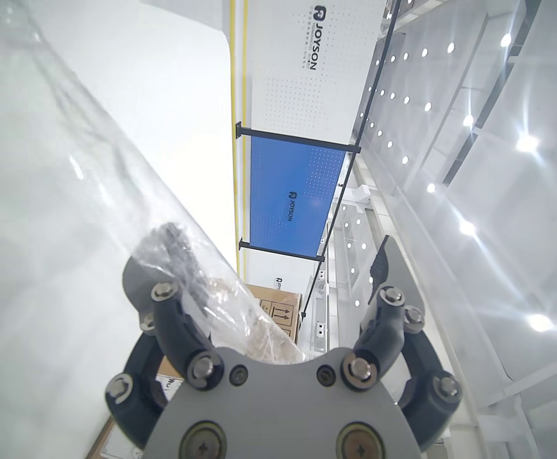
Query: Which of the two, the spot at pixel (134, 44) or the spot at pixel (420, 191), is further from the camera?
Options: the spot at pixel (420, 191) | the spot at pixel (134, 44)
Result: the spot at pixel (420, 191)
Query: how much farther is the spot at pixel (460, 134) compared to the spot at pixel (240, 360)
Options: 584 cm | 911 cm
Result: 584 cm
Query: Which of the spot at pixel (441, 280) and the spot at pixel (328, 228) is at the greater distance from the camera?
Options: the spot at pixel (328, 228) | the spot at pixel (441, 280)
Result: the spot at pixel (441, 280)
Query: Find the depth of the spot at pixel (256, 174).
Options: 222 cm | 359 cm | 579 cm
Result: 222 cm
